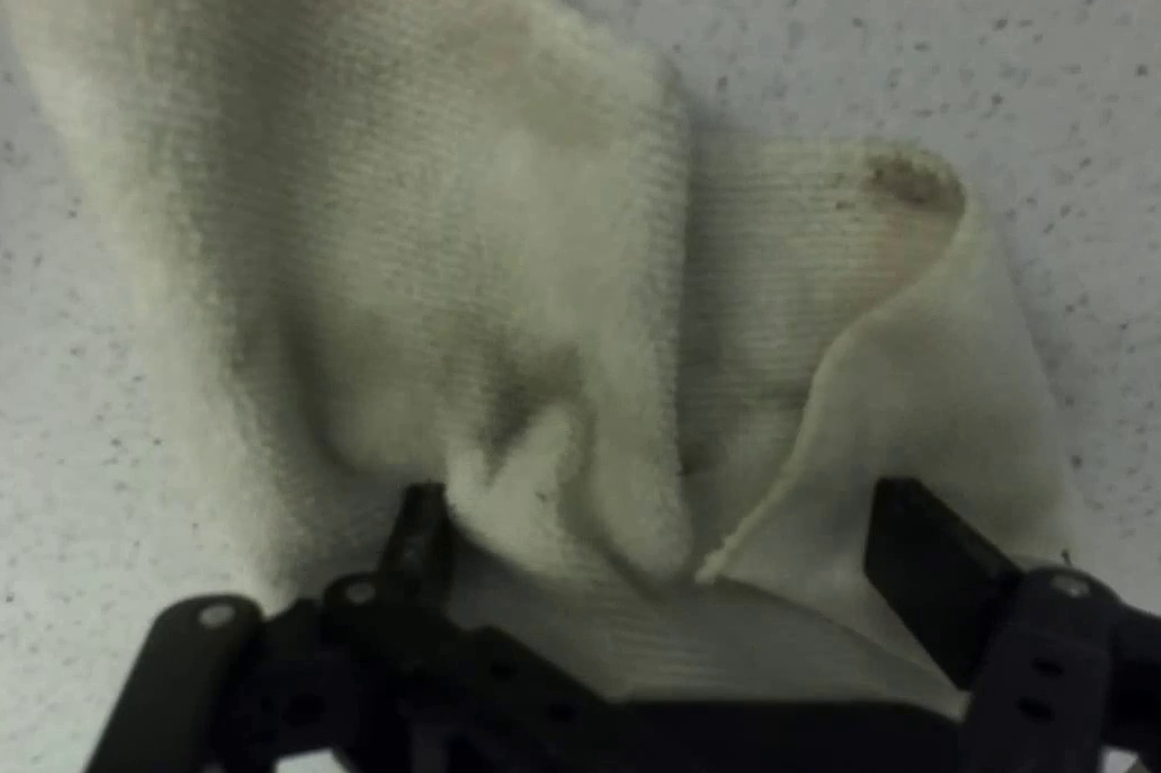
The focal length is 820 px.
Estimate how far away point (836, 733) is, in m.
0.090
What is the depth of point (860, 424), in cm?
14.4
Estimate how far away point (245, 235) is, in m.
0.128
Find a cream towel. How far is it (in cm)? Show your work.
Position in the image: (493, 201)
Endpoints: (143, 325), (1042, 373)
Span in pixels = √((1042 − 143)² + (373 − 325)²) = 900 px
Real span ≈ 15.3 cm
Distance = focal length × real span ÷ span in pixels = 820 × 15.3 ÷ 900 = 13.9 cm
